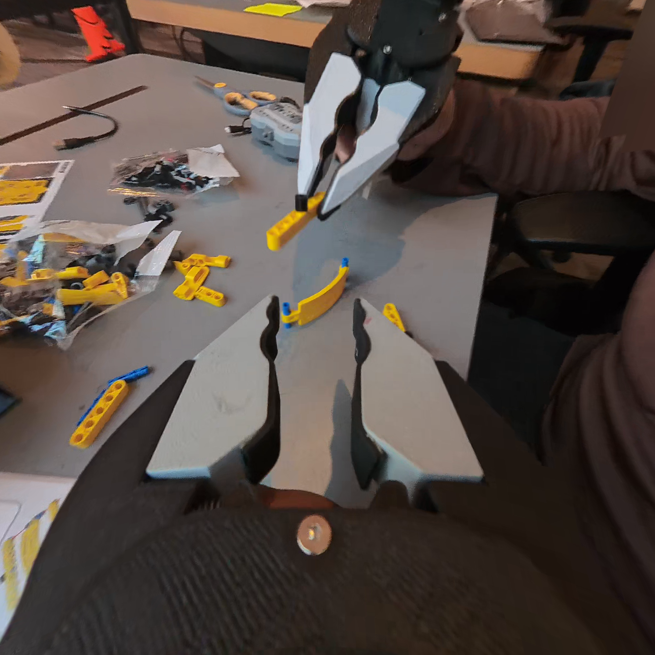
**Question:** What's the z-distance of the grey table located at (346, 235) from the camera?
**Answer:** about 28.6 cm

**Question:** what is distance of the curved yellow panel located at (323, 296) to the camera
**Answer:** about 21.1 cm

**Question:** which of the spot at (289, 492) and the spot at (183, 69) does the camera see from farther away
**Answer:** the spot at (183, 69)

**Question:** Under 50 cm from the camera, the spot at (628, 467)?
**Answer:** yes

